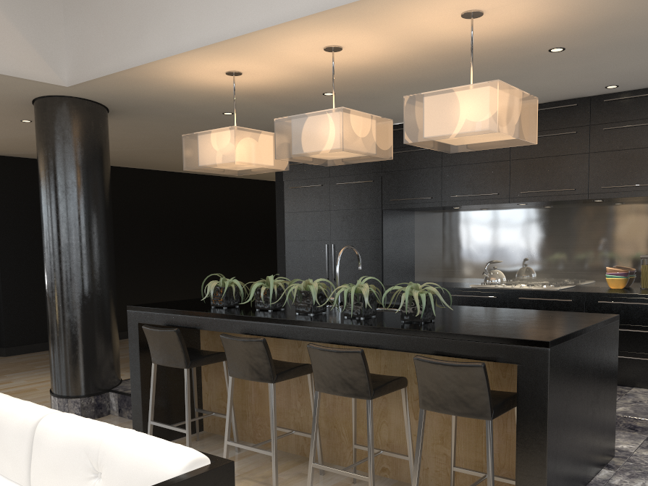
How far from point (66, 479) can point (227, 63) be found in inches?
118

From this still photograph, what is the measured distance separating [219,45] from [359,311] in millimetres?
1879

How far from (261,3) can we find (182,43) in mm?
709

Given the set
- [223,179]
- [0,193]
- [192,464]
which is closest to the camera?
[192,464]

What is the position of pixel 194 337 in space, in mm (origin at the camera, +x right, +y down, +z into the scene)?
(-1027, 746, 5022)

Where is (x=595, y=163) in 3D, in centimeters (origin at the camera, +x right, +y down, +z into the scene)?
(235, -68, 563)

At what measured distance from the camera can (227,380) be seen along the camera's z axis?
4.51 m

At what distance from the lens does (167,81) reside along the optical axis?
4.99 m

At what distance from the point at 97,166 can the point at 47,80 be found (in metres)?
0.87

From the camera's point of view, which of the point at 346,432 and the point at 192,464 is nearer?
the point at 192,464

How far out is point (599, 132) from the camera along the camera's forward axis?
5609mm

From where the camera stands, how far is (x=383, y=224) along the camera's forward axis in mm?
7010

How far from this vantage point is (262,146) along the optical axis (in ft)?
15.1

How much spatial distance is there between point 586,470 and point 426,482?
976 millimetres

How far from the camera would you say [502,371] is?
3.50 metres

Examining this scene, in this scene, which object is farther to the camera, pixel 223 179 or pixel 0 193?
pixel 223 179

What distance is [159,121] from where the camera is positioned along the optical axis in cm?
657

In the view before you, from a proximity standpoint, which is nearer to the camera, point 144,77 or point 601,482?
point 601,482

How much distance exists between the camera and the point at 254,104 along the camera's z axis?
5846 mm

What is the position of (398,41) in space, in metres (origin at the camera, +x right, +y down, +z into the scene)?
(0.46, -1.23, 4.09)

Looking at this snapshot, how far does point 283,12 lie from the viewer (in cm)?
372

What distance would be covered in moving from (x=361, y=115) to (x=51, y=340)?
3.41 meters

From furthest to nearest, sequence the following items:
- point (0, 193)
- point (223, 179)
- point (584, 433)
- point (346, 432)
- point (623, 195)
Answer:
1. point (223, 179)
2. point (0, 193)
3. point (623, 195)
4. point (346, 432)
5. point (584, 433)
